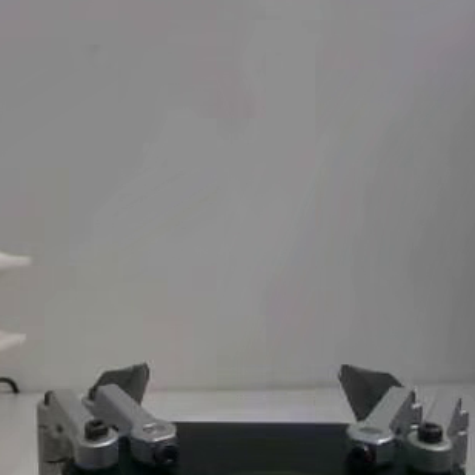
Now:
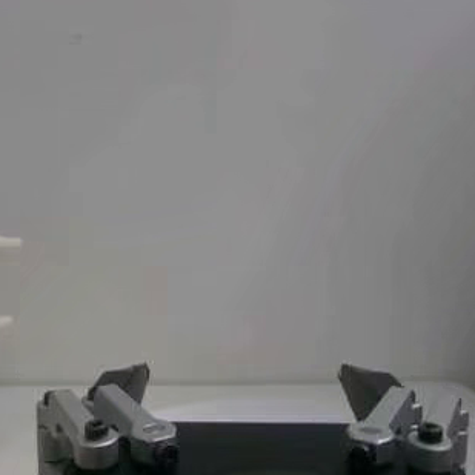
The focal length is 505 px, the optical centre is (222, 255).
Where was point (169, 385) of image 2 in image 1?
[191, 391]
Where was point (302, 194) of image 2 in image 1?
[325, 195]
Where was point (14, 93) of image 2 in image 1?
[36, 108]
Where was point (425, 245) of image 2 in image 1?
[457, 242]
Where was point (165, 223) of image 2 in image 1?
[186, 230]
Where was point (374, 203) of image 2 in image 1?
[401, 201]
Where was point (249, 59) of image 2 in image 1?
[266, 59]
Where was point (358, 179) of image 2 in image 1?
[384, 176]
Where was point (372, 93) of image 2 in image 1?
[396, 86]
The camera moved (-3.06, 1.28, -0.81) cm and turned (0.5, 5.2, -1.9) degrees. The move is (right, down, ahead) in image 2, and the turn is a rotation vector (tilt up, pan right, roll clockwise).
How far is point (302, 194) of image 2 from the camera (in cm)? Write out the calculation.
Match in image 1: (325, 195)
Lens distortion: small
With the camera's turn undone = (325, 195) rotated by (-0.5, -5.2, 1.9) degrees = (280, 203)
Disparity in x = 280 - 302 = -22 px
Pixels from centre = 280 - 222 = 58 px
Depth = (focal length * move right - pixels from centre * move ahead) / disparity = (505 * (-3.06) - 58 * (-0.81)) / (-22) = (-1545.3 - (-46.98)) / (-22) = -1498.32 / (-22) = 68.1 cm
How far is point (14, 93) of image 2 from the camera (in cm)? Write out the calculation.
Match in image 1: (36, 108)
Lens distortion: small
With the camera's turn undone = (36, 108) rotated by (-0.5, -5.2, 1.9) degrees = (-12, 100)
Disparity in x = -12 - 14 = -26 px
Pixels from centre = -12 - 222 = -234 px
Depth = (focal length * move right - pixels from centre * move ahead) / disparity = (505 * (-3.06) - (-234) * (-0.81)) / (-26) = (-1545.3 - 189.54) / (-26) = -1734.84 / (-26) = 66.7 cm
